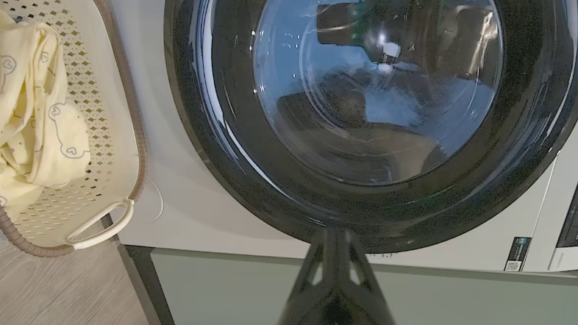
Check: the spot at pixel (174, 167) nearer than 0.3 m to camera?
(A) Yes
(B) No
(B) No
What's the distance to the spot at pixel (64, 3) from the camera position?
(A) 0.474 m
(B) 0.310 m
(A) 0.474 m
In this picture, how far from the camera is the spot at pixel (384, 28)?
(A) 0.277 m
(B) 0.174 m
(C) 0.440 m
(C) 0.440 m
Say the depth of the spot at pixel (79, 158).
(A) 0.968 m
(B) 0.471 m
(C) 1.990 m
(B) 0.471 m
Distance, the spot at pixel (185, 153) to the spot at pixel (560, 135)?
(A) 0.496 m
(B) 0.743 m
(A) 0.496 m
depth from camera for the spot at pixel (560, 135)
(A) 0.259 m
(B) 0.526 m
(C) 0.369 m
(C) 0.369 m
